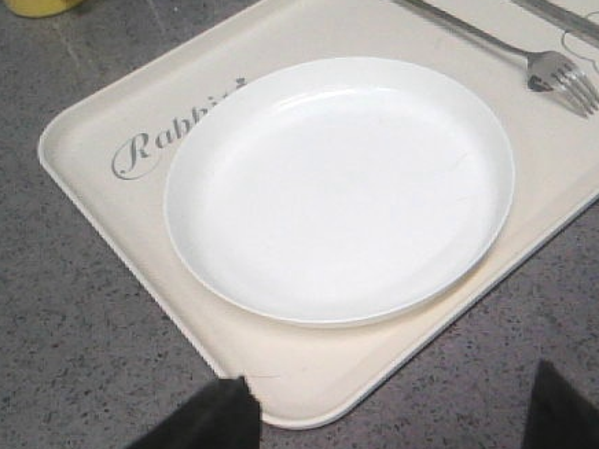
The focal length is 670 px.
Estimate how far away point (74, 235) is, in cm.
37.1
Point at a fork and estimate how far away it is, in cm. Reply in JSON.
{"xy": [552, 70], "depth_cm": 41.1}
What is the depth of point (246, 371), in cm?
31.3
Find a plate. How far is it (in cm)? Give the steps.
Pixel: (342, 187)
Edge pixels: (165, 191), (513, 191)
Apparent span = 513 − 165 = 348 px
Actual span ≈ 18.2 cm
Depth = focal length × actual span / apparent span = 670 × 18.2 / 348 = 35.0 cm
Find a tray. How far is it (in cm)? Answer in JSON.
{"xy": [107, 148], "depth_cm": 40.5}
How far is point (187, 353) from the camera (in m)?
0.324
